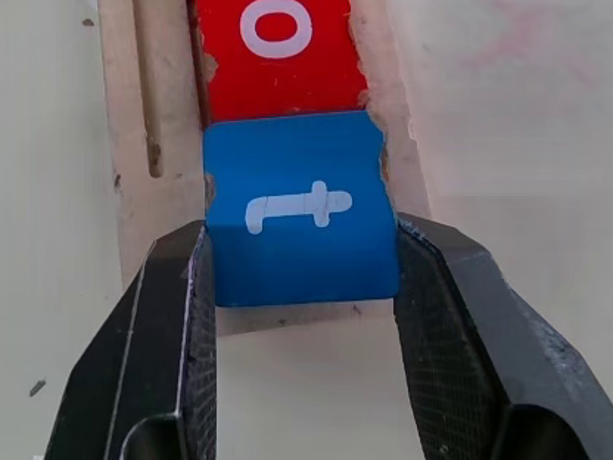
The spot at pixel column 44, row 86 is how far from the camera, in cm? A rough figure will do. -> roughly 11 cm
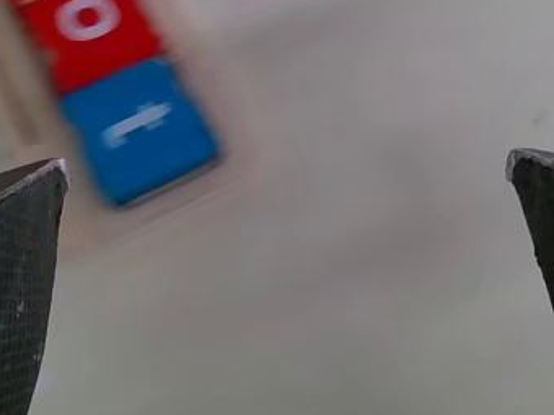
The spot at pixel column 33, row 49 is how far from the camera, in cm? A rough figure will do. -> roughly 16 cm
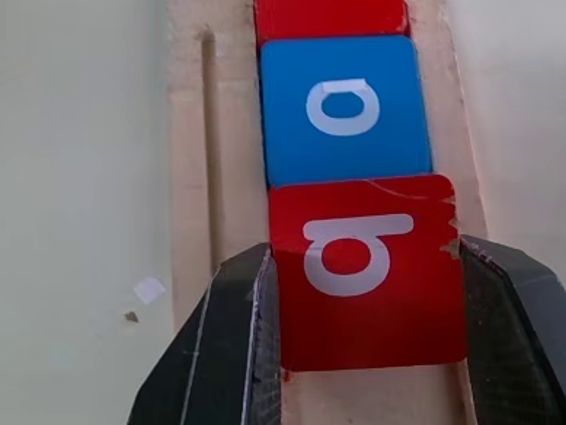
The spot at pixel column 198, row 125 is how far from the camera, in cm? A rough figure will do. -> roughly 11 cm
